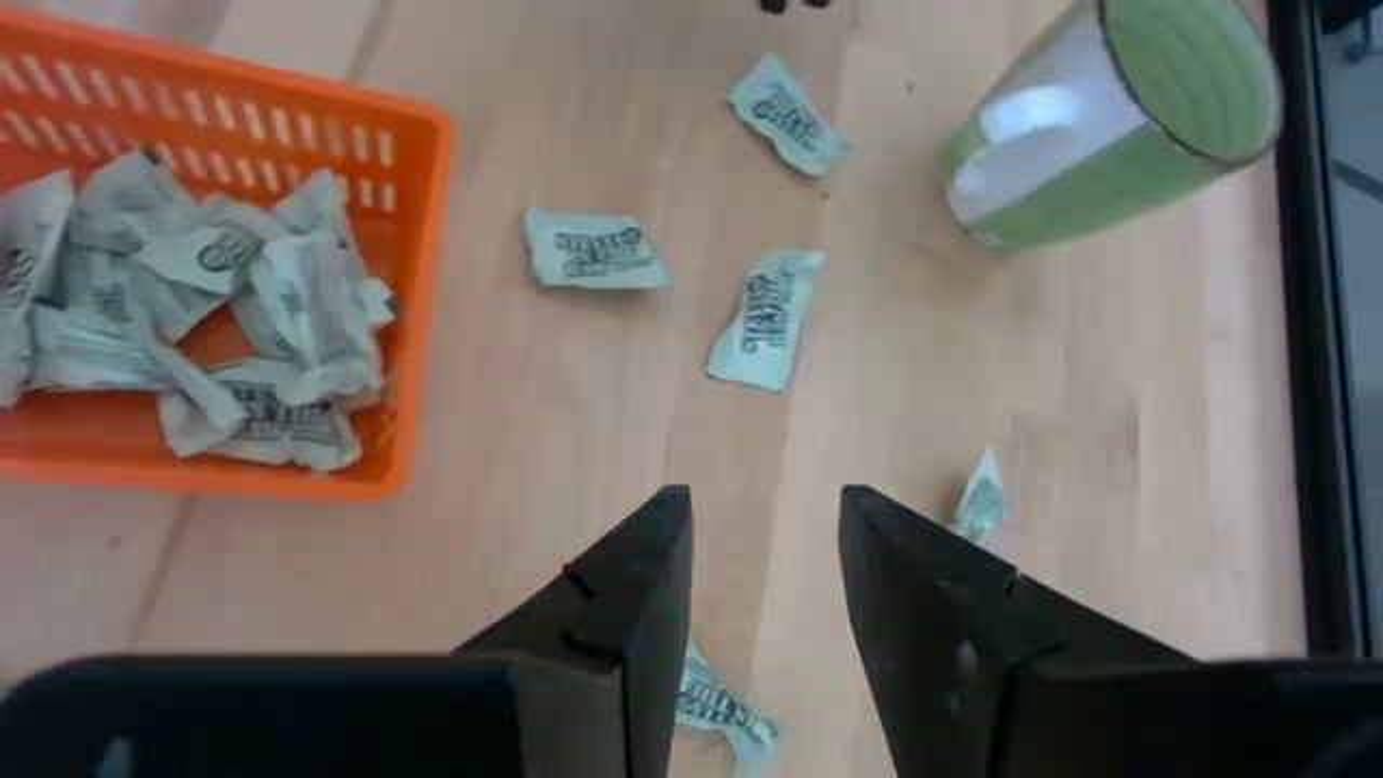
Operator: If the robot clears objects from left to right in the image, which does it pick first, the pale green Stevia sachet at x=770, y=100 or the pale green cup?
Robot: the pale green Stevia sachet
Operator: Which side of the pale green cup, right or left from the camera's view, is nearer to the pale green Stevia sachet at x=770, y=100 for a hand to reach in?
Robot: left
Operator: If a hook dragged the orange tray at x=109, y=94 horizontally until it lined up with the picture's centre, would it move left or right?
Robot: right
